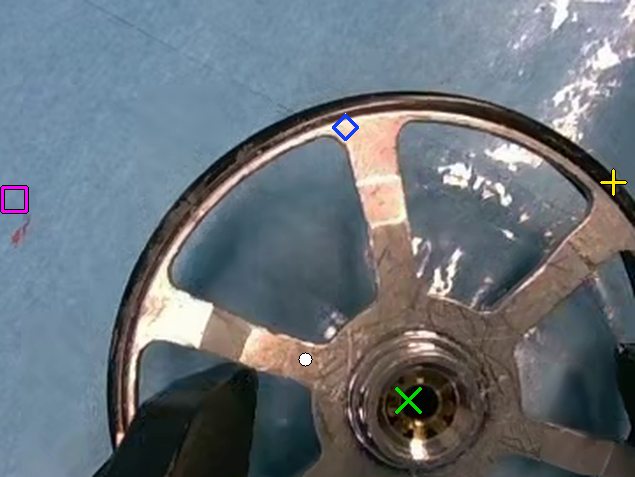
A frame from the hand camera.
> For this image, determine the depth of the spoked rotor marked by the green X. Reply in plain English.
The spoked rotor marked by the green X appears at a camera distance of 94 mm.
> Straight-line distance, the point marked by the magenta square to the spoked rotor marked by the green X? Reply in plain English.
Between the point marked by the magenta square and the spoked rotor marked by the green X, the distance is 85 mm.
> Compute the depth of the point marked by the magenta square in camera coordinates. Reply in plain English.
From the viewpoint of this photo, the point marked by the magenta square is 134 mm away.
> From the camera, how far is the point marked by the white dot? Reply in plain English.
By my estimate, the point marked by the white dot is 96 mm from the camera.
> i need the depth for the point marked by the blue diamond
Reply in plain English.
The range from the camera to the point marked by the blue diamond is 100 mm.
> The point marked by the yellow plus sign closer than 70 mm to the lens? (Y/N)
N.
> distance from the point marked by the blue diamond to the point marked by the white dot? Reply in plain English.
Straight-line distance, the point marked by the blue diamond to the point marked by the white dot: 33 mm.
